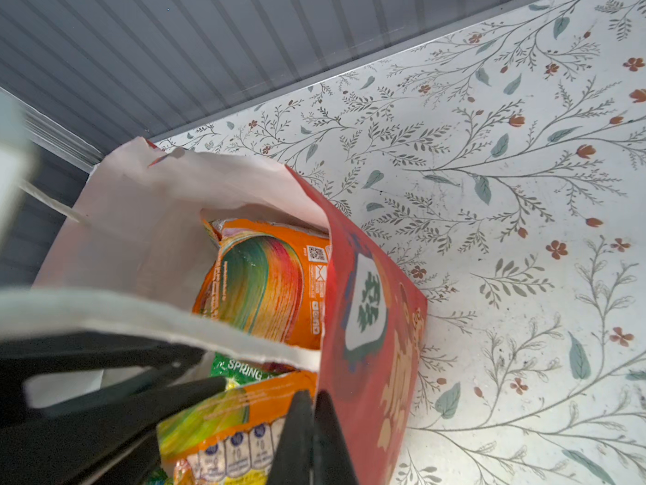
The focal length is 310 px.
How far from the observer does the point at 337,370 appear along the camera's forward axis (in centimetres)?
10.6

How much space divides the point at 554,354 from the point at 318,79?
484 millimetres

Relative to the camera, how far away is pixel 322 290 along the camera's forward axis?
178 mm

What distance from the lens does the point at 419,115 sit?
1.384 ft

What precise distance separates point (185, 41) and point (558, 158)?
574 mm

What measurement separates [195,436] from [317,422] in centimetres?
7.2

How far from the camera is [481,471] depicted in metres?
0.27

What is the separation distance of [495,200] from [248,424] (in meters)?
0.33

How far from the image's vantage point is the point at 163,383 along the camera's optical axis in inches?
5.31

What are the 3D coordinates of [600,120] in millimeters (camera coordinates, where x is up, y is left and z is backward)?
(119, -288, -328)

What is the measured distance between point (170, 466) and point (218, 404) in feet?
0.09

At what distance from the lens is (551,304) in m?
0.29

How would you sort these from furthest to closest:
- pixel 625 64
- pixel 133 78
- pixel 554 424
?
pixel 133 78, pixel 625 64, pixel 554 424

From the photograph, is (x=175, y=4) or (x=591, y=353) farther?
(x=175, y=4)

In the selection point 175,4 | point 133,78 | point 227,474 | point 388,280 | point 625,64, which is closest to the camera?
point 227,474

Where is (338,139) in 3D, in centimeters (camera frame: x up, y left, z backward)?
(14.7, -2.2, -46.6)

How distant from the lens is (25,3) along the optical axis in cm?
46.4

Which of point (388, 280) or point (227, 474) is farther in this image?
point (388, 280)

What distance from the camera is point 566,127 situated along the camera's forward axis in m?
0.34

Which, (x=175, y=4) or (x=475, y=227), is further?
(x=175, y=4)

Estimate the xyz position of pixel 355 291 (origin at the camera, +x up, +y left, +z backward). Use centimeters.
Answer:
(-1.7, -1.2, -12.0)

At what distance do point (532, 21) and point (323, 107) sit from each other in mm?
296

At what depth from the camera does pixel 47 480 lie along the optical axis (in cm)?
7.4
